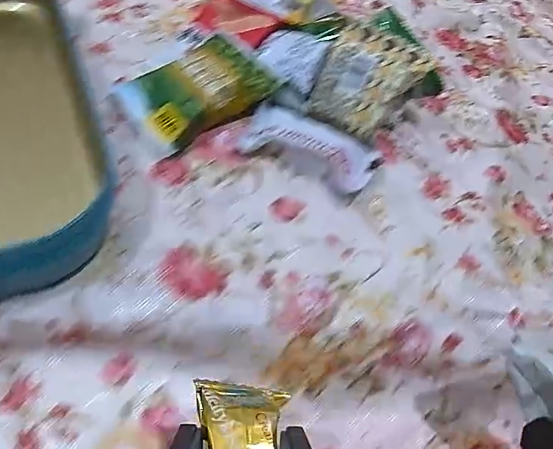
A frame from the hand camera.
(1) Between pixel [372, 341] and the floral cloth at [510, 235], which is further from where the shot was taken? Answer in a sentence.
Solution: As for the floral cloth at [510, 235] and pixel [372, 341], the farther away is the floral cloth at [510, 235].
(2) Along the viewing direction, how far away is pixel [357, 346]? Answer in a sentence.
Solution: The camera sees pixel [357, 346] at a depth of 231 mm.
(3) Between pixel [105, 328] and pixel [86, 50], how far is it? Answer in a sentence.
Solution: As the crow flies, pixel [86, 50] to pixel [105, 328] is 169 mm.
